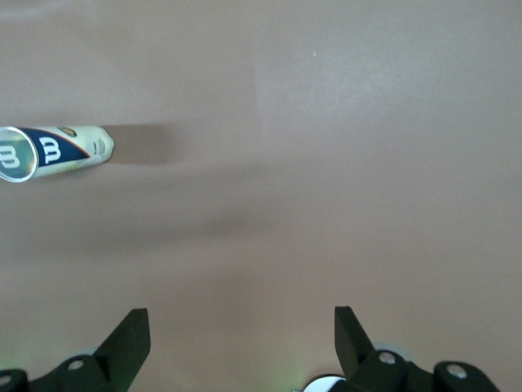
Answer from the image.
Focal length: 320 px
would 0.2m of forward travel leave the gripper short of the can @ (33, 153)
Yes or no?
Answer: yes
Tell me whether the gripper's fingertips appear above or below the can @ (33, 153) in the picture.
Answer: below
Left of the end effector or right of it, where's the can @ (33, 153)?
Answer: left
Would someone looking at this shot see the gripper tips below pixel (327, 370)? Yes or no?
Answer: no
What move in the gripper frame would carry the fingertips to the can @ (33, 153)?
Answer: 0.309m to the left, 0.089m up, 0.291m forward
